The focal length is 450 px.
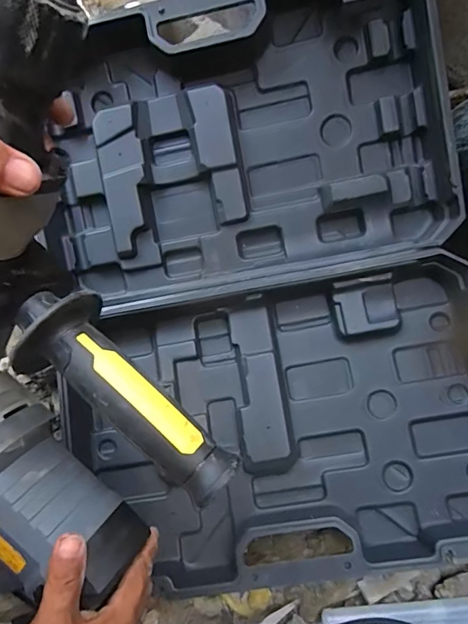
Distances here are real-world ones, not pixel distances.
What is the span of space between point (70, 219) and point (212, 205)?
210 millimetres

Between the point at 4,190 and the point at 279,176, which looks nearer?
the point at 4,190

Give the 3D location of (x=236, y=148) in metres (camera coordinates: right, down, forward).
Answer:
(0.004, -0.216, 0.607)

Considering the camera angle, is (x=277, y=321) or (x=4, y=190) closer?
(x=4, y=190)

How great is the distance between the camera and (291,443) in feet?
1.801

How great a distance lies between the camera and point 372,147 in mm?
603

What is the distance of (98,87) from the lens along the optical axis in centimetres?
63.0

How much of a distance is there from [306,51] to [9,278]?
0.526 m

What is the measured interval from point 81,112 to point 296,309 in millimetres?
406

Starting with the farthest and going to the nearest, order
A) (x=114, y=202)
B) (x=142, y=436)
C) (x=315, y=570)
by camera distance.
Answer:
(x=114, y=202) > (x=315, y=570) > (x=142, y=436)

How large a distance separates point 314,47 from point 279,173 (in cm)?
16.7

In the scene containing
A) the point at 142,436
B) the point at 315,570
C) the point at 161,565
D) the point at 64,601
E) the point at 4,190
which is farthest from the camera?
the point at 161,565

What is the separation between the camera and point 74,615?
28.5 cm

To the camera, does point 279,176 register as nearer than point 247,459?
No

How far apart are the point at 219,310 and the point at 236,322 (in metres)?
0.029

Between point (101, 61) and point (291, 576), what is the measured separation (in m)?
0.685

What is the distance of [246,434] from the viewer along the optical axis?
55.7cm

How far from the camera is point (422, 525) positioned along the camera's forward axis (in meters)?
0.525

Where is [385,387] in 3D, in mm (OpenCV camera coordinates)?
(197, 99, 572)

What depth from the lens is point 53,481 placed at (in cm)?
33.6

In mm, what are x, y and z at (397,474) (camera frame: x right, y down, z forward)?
(205, 204, 546)

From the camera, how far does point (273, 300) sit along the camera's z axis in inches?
23.54

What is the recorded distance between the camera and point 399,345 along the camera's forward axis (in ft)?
1.923
